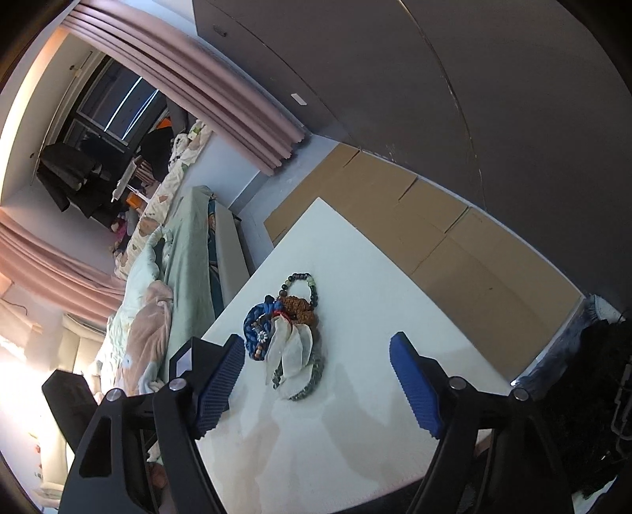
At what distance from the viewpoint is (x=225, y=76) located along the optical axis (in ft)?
3.561

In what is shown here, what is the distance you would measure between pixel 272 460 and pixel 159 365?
494 millimetres

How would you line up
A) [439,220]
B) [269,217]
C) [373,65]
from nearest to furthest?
[373,65] → [439,220] → [269,217]

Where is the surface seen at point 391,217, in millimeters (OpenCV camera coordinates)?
(278, -195, 849)

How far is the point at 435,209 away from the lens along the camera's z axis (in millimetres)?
734

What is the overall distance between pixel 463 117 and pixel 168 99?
6.888 feet

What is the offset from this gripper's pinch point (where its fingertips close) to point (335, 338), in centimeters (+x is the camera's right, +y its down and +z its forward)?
(2.0, 3.4, 11.7)

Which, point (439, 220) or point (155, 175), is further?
point (155, 175)

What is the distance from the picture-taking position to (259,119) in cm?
136.0

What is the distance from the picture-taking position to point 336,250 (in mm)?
298

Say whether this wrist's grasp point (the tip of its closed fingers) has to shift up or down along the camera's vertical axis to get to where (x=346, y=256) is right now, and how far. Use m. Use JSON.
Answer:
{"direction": "up", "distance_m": 0.054}

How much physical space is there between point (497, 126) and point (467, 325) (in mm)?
477

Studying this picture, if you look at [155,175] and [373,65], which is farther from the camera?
[155,175]

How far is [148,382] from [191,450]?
0.619 metres

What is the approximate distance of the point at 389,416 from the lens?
0.173 meters

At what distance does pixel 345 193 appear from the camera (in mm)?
1079

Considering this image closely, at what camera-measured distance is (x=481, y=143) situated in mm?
392

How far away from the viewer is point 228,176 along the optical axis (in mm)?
1644

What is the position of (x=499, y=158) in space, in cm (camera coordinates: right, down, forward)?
(40.3, -24.5, 37.4)

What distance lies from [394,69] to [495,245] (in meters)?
0.535

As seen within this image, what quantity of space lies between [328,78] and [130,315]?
4.176 ft

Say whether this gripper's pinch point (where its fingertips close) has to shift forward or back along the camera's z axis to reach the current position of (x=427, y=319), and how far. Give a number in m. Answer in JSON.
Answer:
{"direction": "forward", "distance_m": 0.059}

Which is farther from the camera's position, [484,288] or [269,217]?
[269,217]

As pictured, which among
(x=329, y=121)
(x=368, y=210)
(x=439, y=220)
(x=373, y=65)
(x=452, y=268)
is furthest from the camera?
(x=329, y=121)

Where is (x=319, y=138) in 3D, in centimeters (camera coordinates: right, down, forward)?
(2.9, -93.0, 153.8)

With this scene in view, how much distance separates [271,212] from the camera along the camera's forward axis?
1478 millimetres

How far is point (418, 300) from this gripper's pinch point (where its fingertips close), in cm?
11.5
